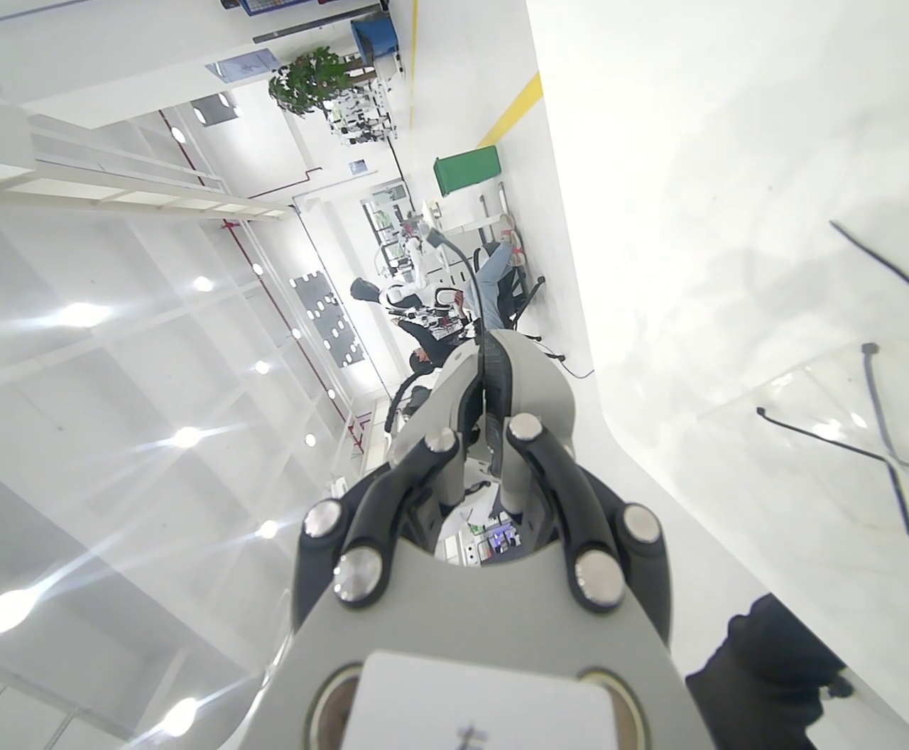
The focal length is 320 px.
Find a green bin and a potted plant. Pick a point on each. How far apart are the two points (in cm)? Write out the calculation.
Green bin: at (462, 170), depth ≈ 227.5 cm
Potted plant: at (317, 77), depth ≈ 405.1 cm
Offset in the image plane ≈ 294.9 cm
Depth offset = 405.1 - 227.5 = 177.6 cm
Distance = sqrt(offset in the image plane^2 + depth offset^2) = sqrt(294.9^2 + 177.6^2) = 344.2 cm
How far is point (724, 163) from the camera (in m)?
0.186
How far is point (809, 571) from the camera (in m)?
0.218
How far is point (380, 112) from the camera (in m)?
5.152
